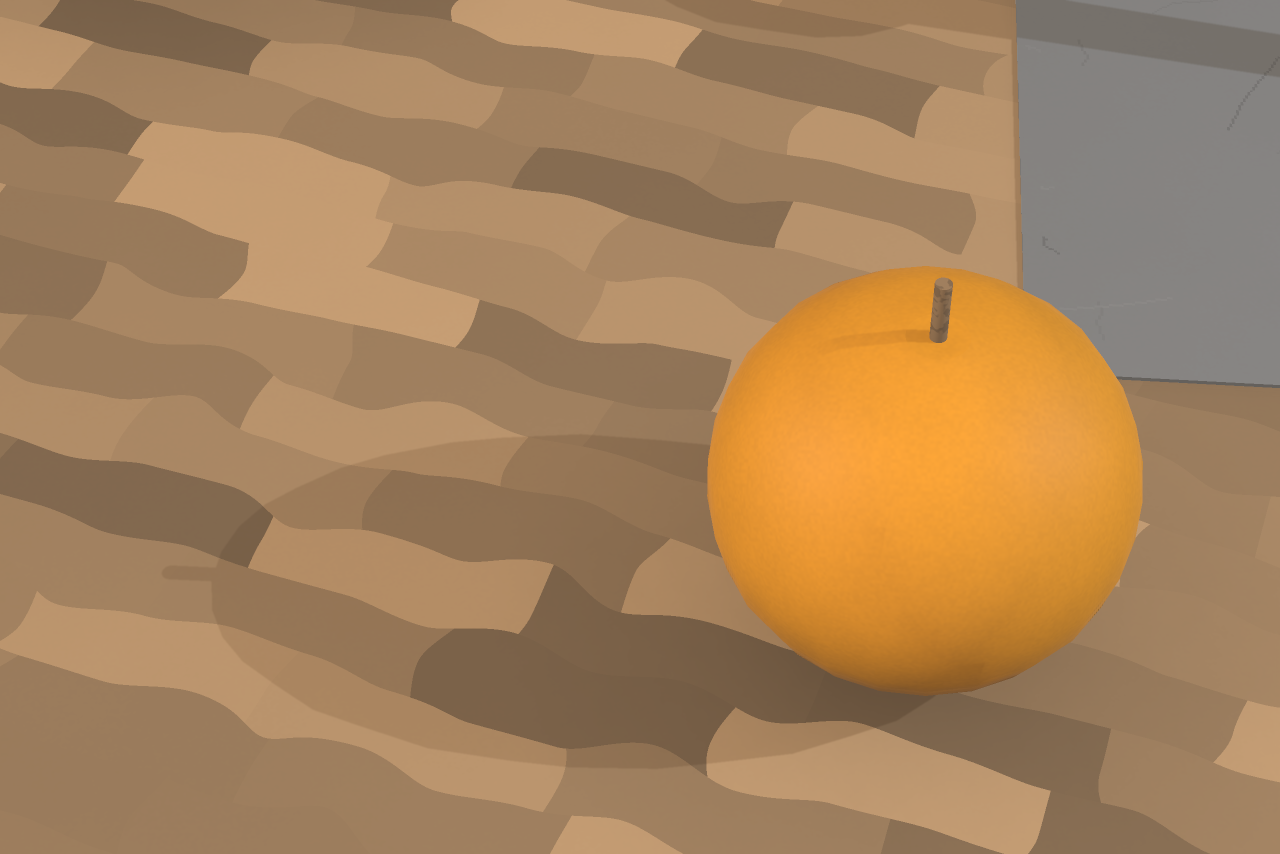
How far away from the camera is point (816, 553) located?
368mm

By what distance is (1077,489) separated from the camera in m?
0.37

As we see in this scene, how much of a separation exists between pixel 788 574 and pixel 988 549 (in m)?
0.03

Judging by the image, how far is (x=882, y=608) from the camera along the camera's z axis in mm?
368

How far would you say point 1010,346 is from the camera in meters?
0.37

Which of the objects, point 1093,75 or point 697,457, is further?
point 1093,75

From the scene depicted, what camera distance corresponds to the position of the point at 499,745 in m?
0.40

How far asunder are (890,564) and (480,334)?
11.6 centimetres

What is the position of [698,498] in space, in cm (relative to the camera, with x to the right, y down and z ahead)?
(0.9, 1.2, 43.0)

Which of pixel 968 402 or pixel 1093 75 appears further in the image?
pixel 1093 75

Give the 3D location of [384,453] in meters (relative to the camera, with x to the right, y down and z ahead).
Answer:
(-0.042, 0.004, 0.437)

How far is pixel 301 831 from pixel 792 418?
9.3 cm

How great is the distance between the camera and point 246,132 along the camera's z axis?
494 millimetres

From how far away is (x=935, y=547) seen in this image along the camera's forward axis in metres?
0.36

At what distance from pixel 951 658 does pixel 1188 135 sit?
157mm

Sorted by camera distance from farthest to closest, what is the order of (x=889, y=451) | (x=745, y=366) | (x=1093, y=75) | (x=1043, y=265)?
(x=1093, y=75) → (x=1043, y=265) → (x=745, y=366) → (x=889, y=451)

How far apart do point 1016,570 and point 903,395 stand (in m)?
0.03

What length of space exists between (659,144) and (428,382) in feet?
0.24

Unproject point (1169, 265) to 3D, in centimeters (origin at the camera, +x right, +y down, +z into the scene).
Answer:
(9.3, -2.8, 46.7)

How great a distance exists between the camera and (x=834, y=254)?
47.0 cm

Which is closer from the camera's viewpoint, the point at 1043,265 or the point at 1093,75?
the point at 1043,265

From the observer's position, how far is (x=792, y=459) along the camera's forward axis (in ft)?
1.21

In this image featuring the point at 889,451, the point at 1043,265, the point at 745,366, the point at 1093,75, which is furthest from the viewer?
the point at 1093,75
